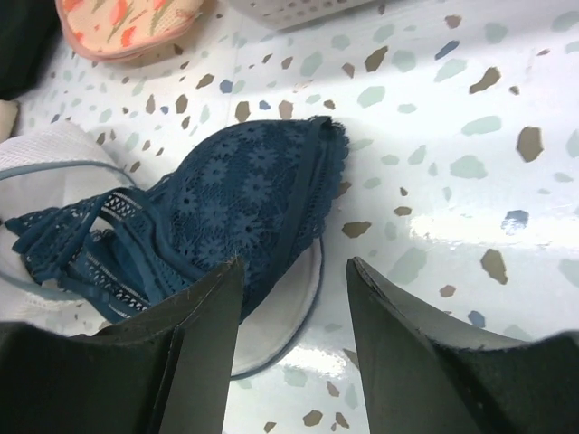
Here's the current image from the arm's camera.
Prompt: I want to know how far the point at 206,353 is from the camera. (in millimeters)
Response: About 92 millimeters

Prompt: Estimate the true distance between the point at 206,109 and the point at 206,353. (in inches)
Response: About 10.2 inches

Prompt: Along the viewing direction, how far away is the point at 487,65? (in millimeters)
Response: About 214 millimeters

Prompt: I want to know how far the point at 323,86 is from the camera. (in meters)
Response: About 0.261 meters

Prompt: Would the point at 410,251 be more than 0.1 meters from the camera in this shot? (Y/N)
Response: Y

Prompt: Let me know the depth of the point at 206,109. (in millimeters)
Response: About 308 millimeters

